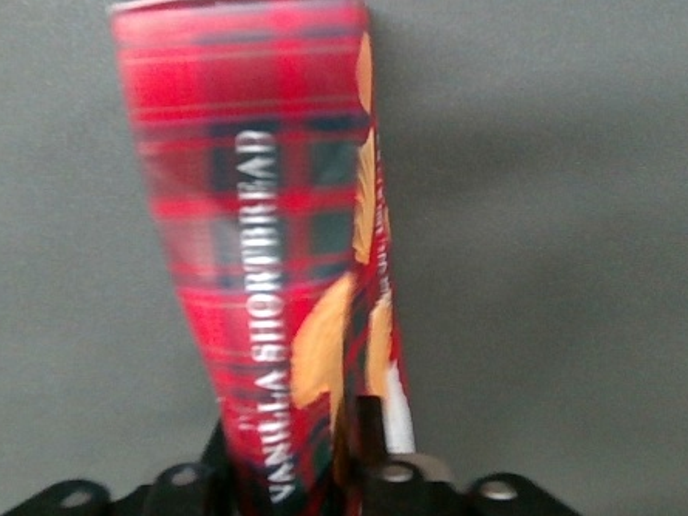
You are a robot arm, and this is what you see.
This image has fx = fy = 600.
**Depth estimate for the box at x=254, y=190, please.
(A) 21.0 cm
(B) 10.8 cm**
(B) 10.8 cm

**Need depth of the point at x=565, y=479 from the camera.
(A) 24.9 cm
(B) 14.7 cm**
(A) 24.9 cm

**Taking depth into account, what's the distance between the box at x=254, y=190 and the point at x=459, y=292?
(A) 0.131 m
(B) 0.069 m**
(A) 0.131 m

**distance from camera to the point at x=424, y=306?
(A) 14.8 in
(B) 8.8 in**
(B) 8.8 in

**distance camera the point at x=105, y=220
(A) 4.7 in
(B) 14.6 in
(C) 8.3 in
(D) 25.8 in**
(C) 8.3 in

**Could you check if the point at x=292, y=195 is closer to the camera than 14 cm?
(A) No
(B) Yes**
(B) Yes

